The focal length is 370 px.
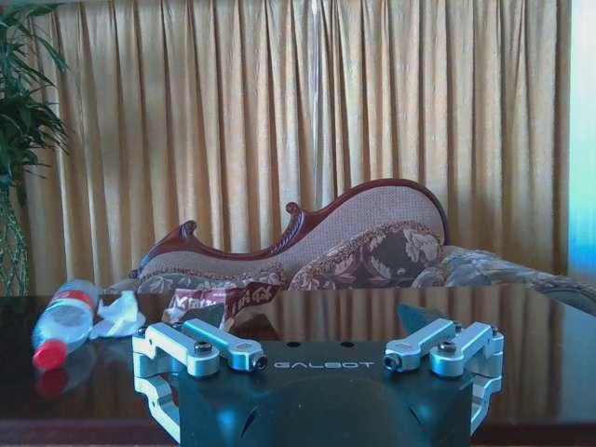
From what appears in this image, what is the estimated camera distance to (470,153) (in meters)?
2.40

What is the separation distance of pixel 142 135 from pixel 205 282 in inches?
51.49

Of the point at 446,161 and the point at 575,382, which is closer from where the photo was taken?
the point at 575,382

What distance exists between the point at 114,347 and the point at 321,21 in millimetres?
2433

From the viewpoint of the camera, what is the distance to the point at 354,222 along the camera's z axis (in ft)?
6.06

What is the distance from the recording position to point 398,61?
7.839 ft

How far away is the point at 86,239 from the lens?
2.52 metres

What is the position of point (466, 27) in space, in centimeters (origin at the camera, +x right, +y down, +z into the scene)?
(111.7, -129.1, 235.2)

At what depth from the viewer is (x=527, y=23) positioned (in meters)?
2.34

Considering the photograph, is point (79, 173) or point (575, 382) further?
point (79, 173)

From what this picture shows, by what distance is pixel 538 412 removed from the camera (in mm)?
336

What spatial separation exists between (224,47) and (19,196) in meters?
1.52

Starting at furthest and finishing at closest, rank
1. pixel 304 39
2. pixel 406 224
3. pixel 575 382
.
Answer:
pixel 304 39, pixel 406 224, pixel 575 382

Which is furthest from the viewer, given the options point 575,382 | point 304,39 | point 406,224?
point 304,39

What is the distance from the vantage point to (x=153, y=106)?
244.1 cm

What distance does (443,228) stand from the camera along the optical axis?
1.87m

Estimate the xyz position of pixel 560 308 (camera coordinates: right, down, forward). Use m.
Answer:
(0.440, 0.138, 0.599)

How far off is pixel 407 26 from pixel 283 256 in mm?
1728

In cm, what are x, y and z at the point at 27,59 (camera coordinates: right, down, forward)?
(-175.2, -109.4, 237.1)

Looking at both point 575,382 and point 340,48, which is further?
point 340,48

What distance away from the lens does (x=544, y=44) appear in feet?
7.65

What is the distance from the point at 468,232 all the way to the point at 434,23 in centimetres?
138.8

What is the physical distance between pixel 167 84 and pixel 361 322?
2.36 m
